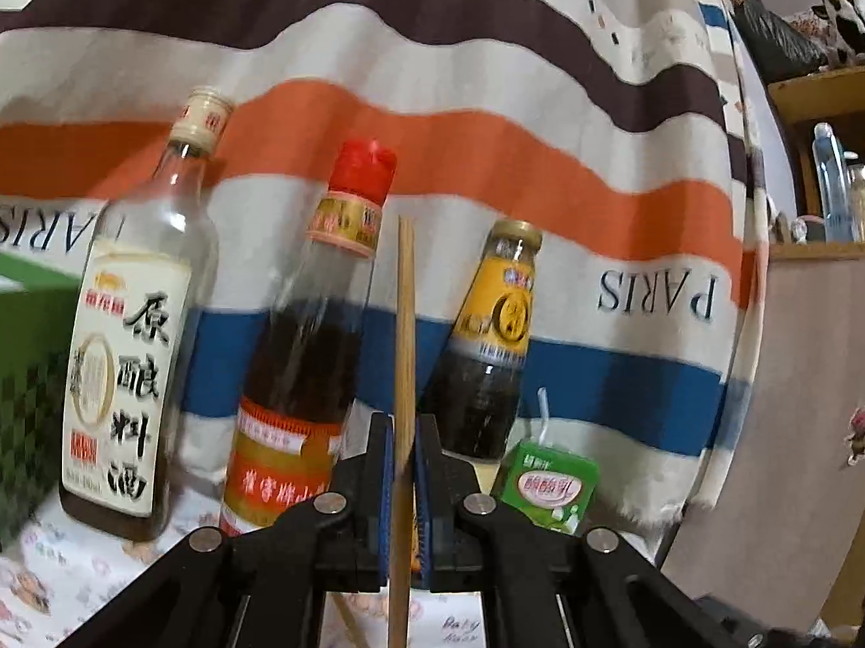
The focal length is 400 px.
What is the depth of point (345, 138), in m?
0.23
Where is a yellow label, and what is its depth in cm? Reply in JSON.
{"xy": [491, 329], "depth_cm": 22.5}
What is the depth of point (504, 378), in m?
0.23
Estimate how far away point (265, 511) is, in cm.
19.0
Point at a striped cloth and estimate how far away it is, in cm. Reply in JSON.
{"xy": [535, 46], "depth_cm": 23.2}
